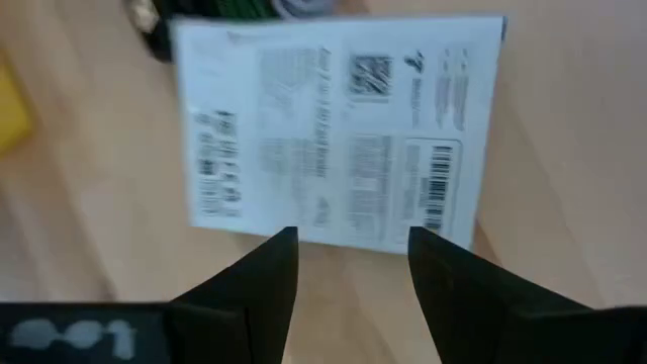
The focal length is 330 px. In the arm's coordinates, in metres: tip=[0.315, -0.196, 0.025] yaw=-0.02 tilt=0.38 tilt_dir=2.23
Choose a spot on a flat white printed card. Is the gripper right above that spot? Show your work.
Flat white printed card: pixel (339, 137)
Going straight down, the gripper lands at: (363, 231)
Error right in the image ~ -0.008 m
Error up in the image ~ 0.036 m
Image right, in the arm's axes = (cos(yaw), sin(yaw)) = (cos(-0.02), sin(-0.02)) = (1.000, -0.020)
Image up, in the arm's axes = (-sin(yaw), cos(yaw)) = (0.020, 1.000)
Move = error right * image right + error up * image up = -0.008 * (1.000, -0.020) + 0.036 * (0.020, 1.000) = (-0.007, 0.036) m
Goal = tip + move = (0.315, -0.196) + (-0.007, 0.036) = (0.308, -0.160) m
Distance to move = sqrt((-0.007)**2 + 0.036**2) = 0.037 m
Lined up (within 0.02 m)? 0.037 >= 0.02, so no
